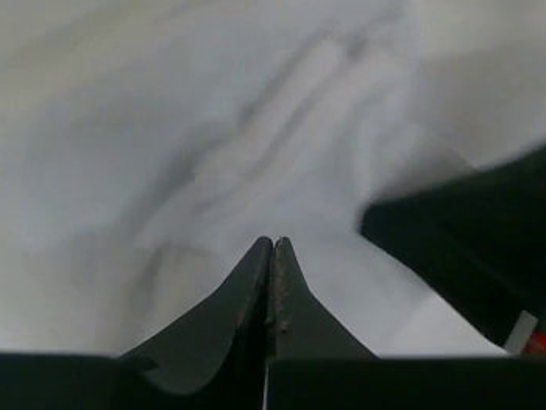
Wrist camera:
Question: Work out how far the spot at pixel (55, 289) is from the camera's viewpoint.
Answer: ~0.220 m

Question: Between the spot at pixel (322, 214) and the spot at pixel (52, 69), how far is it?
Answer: ~0.123 m

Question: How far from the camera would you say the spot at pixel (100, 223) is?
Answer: ~0.222 m

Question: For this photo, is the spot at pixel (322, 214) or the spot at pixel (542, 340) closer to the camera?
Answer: The spot at pixel (542, 340)

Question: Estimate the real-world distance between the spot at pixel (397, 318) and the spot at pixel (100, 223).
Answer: ~0.153 m

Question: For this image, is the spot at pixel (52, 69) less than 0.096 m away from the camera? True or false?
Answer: False

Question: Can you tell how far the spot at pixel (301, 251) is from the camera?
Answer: ~0.265 m

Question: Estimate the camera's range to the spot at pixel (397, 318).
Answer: ~0.300 m

